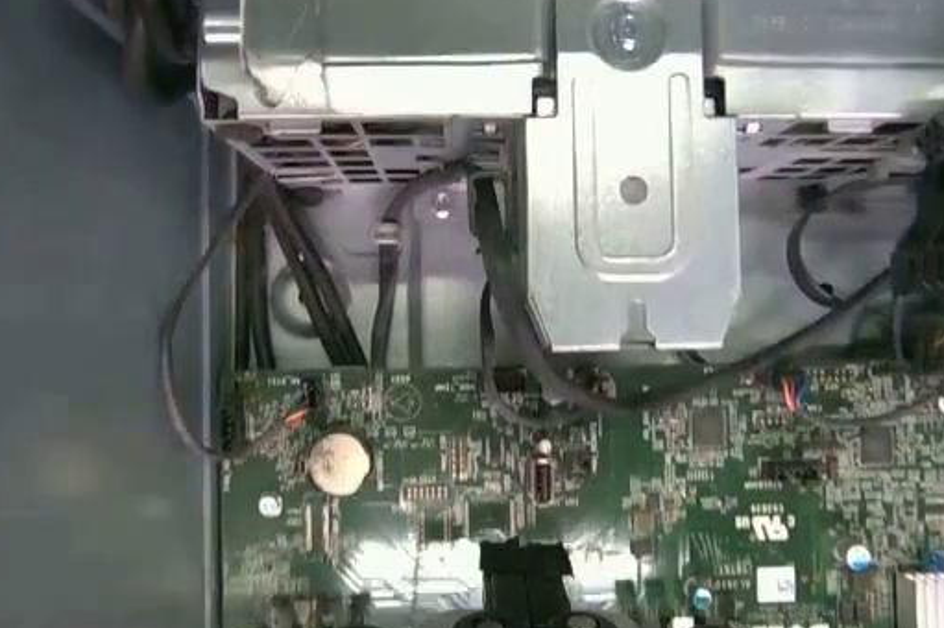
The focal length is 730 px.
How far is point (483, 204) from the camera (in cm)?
18.2
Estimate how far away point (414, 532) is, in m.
0.24
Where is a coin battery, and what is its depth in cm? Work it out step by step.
Pixel: (337, 464)
Opposite edges: (316, 486), (361, 442)
Size in pixels = sqrt((361 - 316)**2 + (486 - 442)**2) = 63 px
Actual size ~ 2.1 cm
Distance = focal length * actual size / size in pixels = 730 * 2.1 / 63 = 24.3 cm
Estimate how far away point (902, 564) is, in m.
0.25
